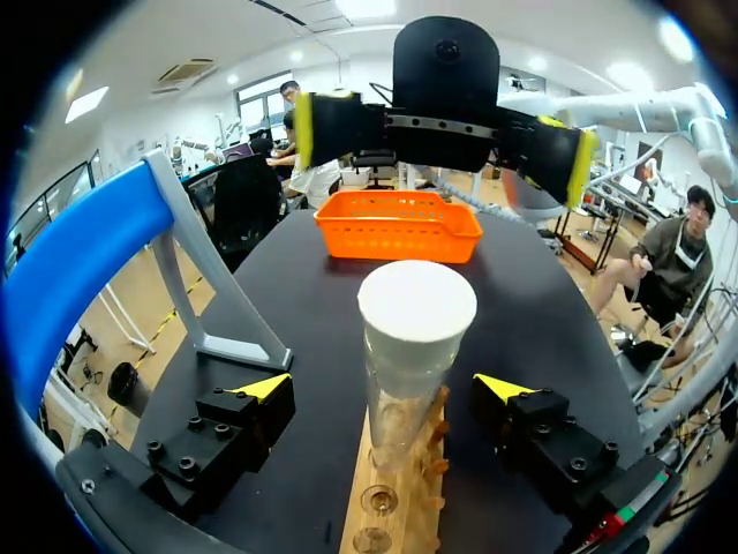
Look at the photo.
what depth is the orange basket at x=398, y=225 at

38.5 cm

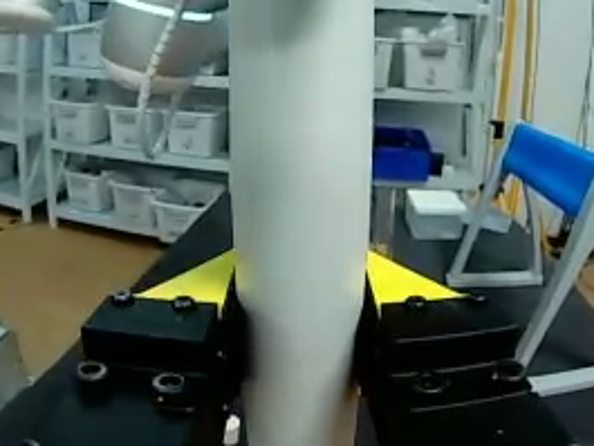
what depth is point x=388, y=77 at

214.5 cm

